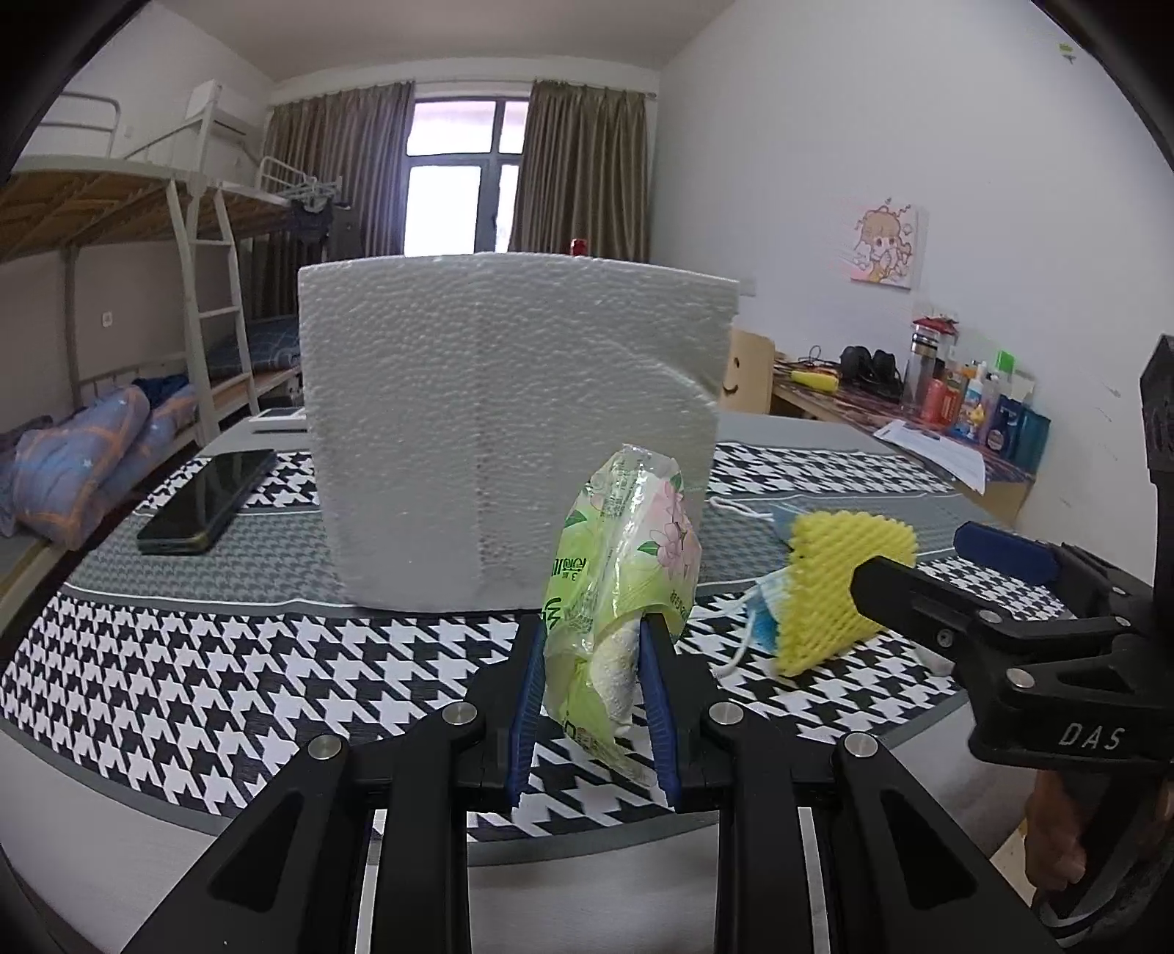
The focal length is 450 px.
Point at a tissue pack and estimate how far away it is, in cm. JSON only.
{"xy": [624, 580], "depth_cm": 12.0}
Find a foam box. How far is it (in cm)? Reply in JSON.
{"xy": [514, 434], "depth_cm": 17.6}
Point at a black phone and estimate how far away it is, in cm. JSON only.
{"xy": [210, 500], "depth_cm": 26.5}
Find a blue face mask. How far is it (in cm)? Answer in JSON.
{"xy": [764, 624], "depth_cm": 21.8}
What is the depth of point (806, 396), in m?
0.873
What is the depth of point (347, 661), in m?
0.178
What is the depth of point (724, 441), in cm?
49.3
